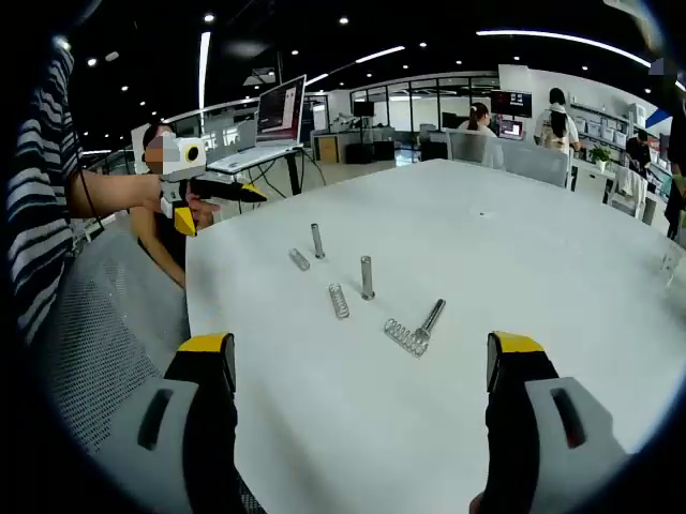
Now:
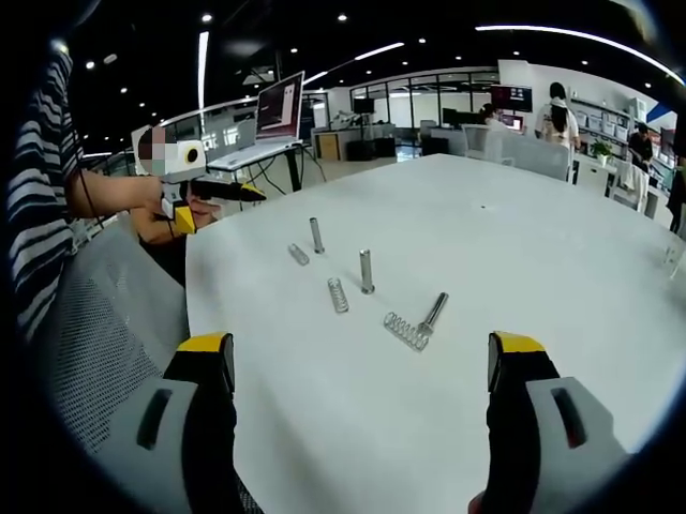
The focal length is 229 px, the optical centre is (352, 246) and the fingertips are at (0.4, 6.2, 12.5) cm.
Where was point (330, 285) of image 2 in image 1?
[331, 291]
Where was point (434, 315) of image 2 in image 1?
[431, 321]
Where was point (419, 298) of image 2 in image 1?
[417, 304]
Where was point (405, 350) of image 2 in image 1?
[404, 356]
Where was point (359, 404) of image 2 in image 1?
[360, 407]
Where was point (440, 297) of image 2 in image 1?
[437, 303]
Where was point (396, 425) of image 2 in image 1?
[395, 428]
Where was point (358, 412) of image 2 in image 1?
[358, 416]
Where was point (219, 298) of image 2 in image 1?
[219, 302]
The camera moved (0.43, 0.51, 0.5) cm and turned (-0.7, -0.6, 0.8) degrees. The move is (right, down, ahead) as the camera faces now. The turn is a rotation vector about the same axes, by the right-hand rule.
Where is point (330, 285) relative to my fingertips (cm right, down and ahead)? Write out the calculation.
In image 1: (331, 291)
Lens distortion: small
Without the rotation = (331, 291) rotated by (0.7, 0.6, -0.8) degrees = (334, 288)
Shift in x = 334 − 330 = 4 px, too small to triangulate
Estimated depth ≈ 30.1 cm
Right of the camera = (x − centre x) × depth ÷ focal length = (330 − 352) × 30.1 ÷ 229 = -2.9 cm
Down from the camera = (y − centre y) × depth ÷ focal length = (285 − 246) × 30.1 ÷ 229 = 5.1 cm
Offset = (right, down, depth) − fingertips = (-2.9, 5.1, 30.1) − (0.4, 6.2, 12.5) = (-3.3, -1.1, 17.6) cm
Between the fingers? no
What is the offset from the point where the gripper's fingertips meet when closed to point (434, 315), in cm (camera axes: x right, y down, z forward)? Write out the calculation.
In image 1: (431, 321)
Lens distortion: small
Without the rotation = (431, 321) rotated by (0.7, 0.6, -0.8) degrees = (434, 317)
Shift in y = 317 − 315 = 2 px, too small to triangulate
Estimated depth ≈ 22.9 cm
Right of the camera ≈ 8.8 cm
Down from the camera ≈ 7.6 cm
Offset = (right, down, depth) − fingertips = (8.8, 7.6, 22.9) − (0.4, 6.2, 12.5) = (8.4, 1.4, 10.4) cm
Between the fingers? no
